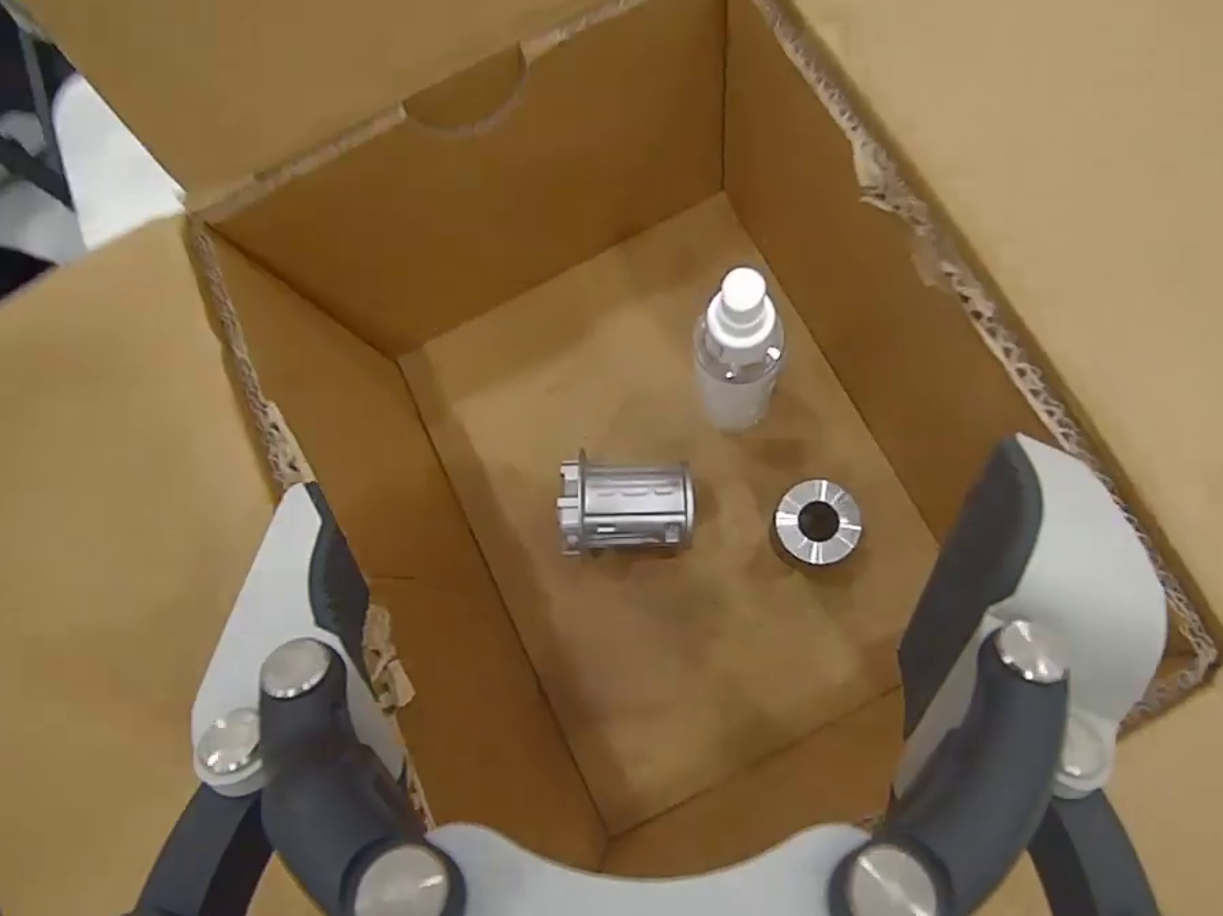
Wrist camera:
Operator: Give an estimate of the overall length of the ribbed metal cylinder near (629, 507). Measure in mm. Number only.
Robot: 64
Operator: Hey, how wide's the ribbed metal cylinder near (629, 507)? Measure in mm. Number only.
Robot: 39
Operator: What distance is the short round metal collet near (817, 521) from the camera at? Measure in mm. Number only.
Robot: 313
